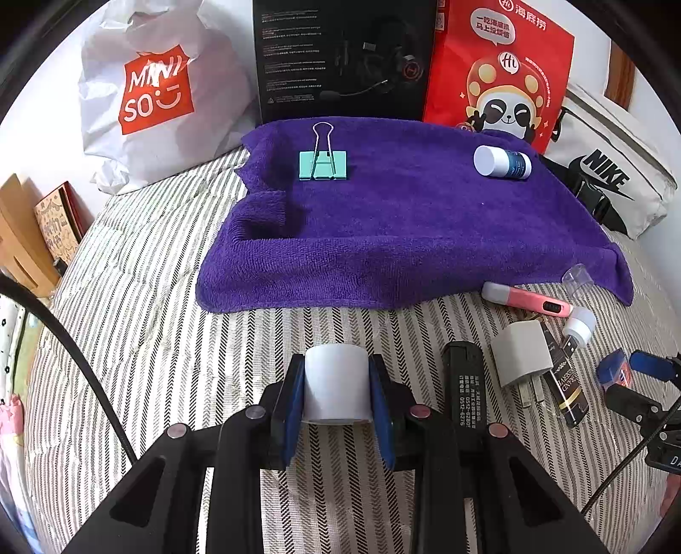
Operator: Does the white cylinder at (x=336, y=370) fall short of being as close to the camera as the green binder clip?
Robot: No
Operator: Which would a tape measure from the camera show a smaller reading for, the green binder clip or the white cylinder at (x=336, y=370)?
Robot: The white cylinder
